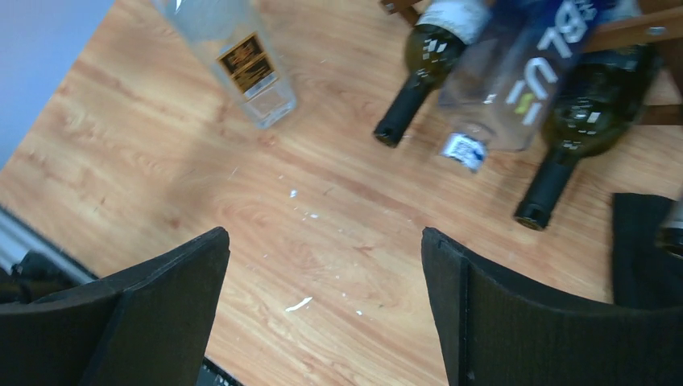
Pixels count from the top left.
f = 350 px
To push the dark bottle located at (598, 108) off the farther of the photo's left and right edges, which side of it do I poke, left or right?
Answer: right
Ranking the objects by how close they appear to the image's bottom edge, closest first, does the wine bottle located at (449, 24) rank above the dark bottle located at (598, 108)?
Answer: no
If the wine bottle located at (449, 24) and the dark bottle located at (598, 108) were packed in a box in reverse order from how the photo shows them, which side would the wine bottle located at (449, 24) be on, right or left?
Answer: right
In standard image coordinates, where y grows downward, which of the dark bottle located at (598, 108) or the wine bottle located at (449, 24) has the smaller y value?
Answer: the wine bottle
